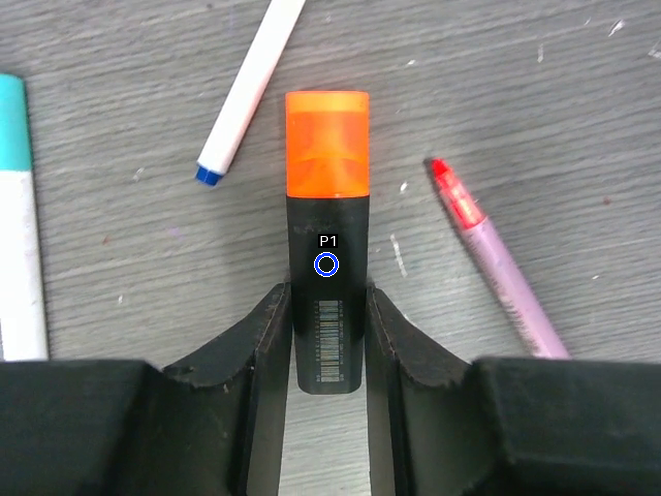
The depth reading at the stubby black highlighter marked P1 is 13cm.
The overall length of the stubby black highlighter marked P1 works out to 10cm.
